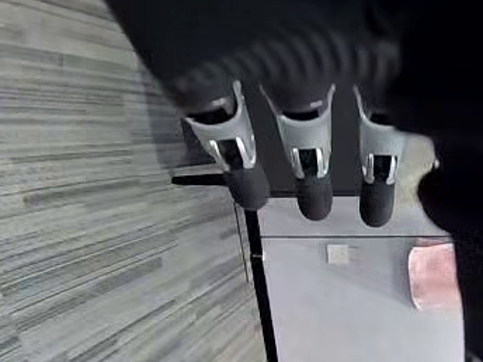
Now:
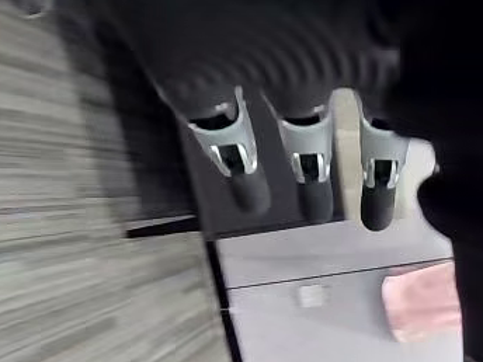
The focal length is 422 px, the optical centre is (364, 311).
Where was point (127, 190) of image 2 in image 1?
[174, 135]
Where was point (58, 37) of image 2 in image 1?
out of view
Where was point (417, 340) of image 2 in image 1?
[436, 310]
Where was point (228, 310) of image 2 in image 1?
[259, 257]
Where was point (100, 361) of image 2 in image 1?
[146, 297]
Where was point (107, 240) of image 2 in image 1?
[156, 186]
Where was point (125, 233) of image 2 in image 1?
[171, 179]
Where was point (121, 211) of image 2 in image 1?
[169, 157]
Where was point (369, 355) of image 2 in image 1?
[388, 314]
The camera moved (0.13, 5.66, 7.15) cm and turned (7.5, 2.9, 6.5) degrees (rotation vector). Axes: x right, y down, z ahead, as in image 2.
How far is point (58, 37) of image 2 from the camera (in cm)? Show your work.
Same point in image 1: out of view, so can't triangulate
Depth by eye ≈ 95.3 cm
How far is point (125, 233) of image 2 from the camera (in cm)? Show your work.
Same point in image 1: (171, 179)
Lens distortion: small
With the camera's turn undone = (171, 179) rotated by (-7.5, -2.9, -6.5) degrees = (140, 258)
Disparity in y = 258 − 233 = 25 px
Pixels from centre = 258 − 311 = -53 px
Depth = (focal length × move down − pixels from centre × move ahead) / disparity = (422 × 5.66 − (-53) × 7.15) / 25 = (2388.52 − (-378.95)) / 25 = 2767.47 / 25 = 110.7 cm
